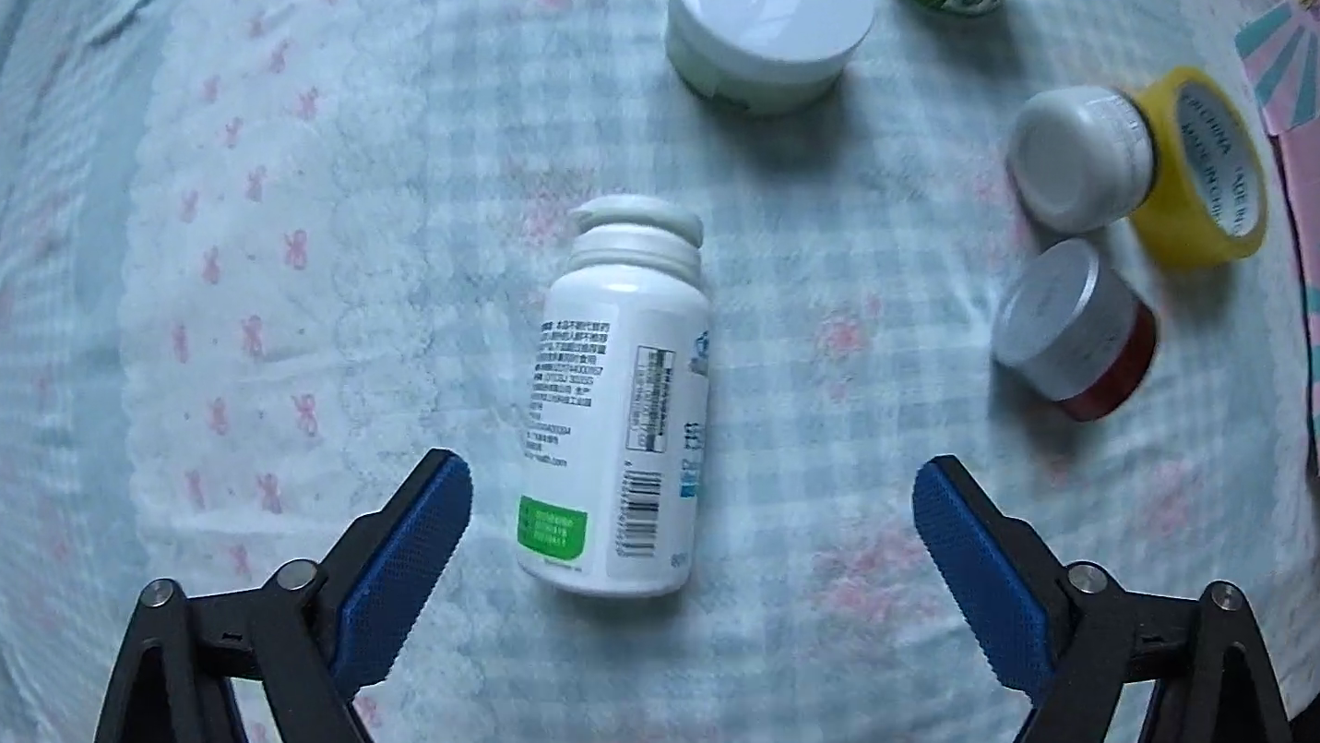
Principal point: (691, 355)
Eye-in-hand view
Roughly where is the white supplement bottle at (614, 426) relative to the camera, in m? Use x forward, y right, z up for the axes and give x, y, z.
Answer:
0.132, -0.019, -0.029
